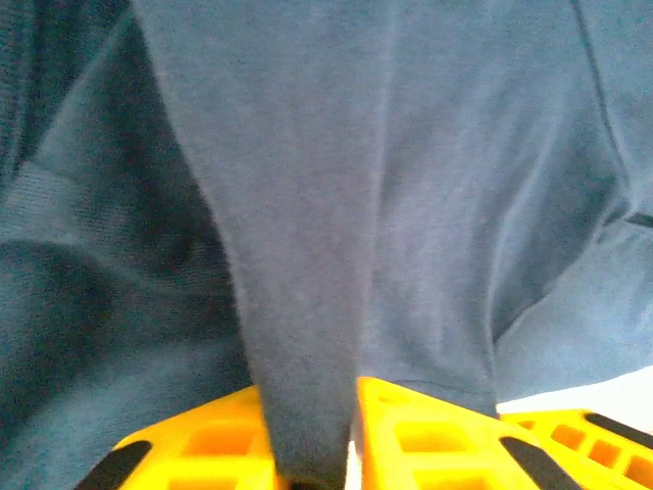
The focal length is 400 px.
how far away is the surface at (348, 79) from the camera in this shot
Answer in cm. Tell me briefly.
In this image, the depth of the surface at (348, 79) is roughly 9 centimeters.
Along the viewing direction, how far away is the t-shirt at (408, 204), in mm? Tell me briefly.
From the lens, the t-shirt at (408, 204) is about 124 millimeters away.
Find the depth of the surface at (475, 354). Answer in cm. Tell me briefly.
From the viewpoint of this photo, the surface at (475, 354) is 17 centimeters away.
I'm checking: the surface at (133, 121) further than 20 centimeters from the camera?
no
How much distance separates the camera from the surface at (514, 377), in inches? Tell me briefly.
The range from the camera to the surface at (514, 377) is 9 inches.
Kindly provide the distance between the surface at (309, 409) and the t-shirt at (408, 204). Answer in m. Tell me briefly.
The Euclidean distance from the surface at (309, 409) to the t-shirt at (408, 204) measures 0.07 meters.
